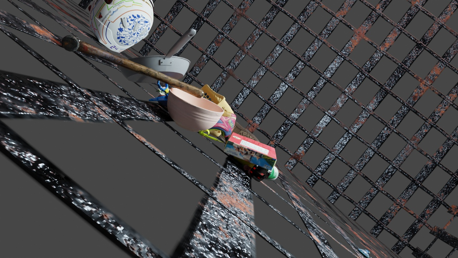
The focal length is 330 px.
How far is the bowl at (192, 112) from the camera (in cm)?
83.3
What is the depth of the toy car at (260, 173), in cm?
92.0
